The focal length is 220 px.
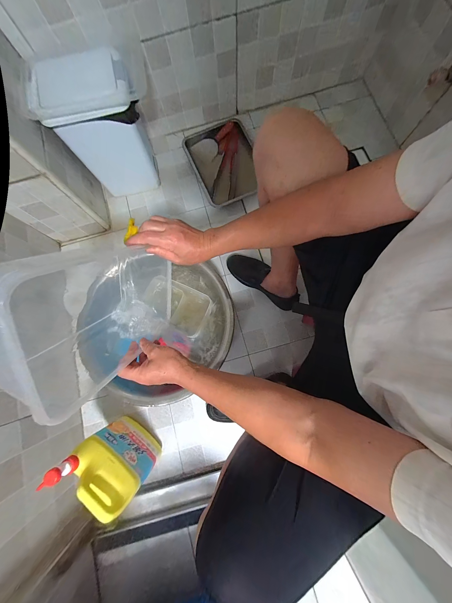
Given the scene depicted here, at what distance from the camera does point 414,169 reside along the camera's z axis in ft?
0.773

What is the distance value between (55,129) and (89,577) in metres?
1.222

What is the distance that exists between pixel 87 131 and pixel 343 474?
94.4 cm

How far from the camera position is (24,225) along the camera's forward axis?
2.336ft

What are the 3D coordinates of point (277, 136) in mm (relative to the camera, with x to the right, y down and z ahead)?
(89, -287, 378)

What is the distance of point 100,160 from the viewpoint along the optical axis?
0.722 meters

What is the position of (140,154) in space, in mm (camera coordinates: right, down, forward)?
(-290, -500, 739)

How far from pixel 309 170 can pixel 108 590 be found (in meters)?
1.155

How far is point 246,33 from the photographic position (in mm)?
754

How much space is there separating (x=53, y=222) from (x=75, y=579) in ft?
3.380

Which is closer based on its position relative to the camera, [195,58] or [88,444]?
[88,444]

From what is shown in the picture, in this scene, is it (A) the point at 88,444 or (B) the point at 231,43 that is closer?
(A) the point at 88,444

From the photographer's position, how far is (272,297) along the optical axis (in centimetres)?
74.5

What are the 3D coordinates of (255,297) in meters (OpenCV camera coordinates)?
(0.110, -0.016, 0.796)

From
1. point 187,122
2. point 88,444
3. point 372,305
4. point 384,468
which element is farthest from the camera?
point 187,122

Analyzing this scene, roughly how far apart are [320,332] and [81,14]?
39.41 inches

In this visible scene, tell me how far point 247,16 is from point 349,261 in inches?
35.20

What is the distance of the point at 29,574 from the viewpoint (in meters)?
0.462

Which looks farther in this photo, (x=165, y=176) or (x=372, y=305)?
(x=165, y=176)

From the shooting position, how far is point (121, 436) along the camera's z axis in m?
0.599

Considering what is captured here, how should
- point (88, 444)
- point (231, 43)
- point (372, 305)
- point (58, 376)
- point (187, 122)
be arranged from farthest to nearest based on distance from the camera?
1. point (187, 122)
2. point (231, 43)
3. point (58, 376)
4. point (88, 444)
5. point (372, 305)

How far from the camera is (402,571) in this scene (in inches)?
11.88

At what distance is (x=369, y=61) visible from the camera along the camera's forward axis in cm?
85.8
